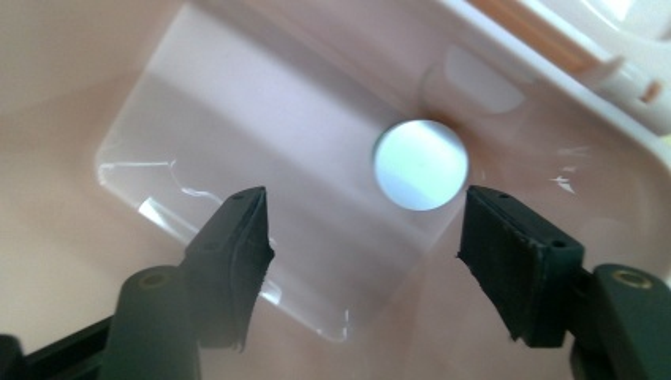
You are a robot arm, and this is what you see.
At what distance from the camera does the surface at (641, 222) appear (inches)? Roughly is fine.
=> The surface at (641, 222) sits about 4 inches away.
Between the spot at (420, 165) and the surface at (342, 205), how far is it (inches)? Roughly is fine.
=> It's about 3 inches.
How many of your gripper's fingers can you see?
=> Two fingers.
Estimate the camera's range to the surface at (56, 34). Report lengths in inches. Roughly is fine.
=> Close to 6 inches.
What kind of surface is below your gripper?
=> It is the smooth, shiny, pale pinkish bottom of what looks like a plastic bin.
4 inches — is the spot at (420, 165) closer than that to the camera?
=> no
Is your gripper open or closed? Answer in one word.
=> Open
